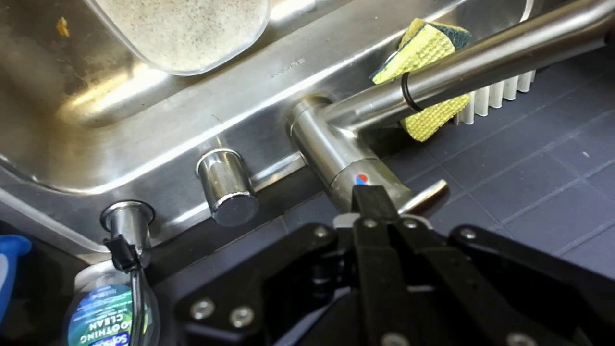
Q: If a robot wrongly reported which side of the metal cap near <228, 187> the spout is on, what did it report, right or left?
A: left
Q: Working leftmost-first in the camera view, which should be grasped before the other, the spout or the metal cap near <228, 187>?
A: the metal cap
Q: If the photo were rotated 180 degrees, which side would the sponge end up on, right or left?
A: left
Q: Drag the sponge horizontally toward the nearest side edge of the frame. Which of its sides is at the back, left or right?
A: left
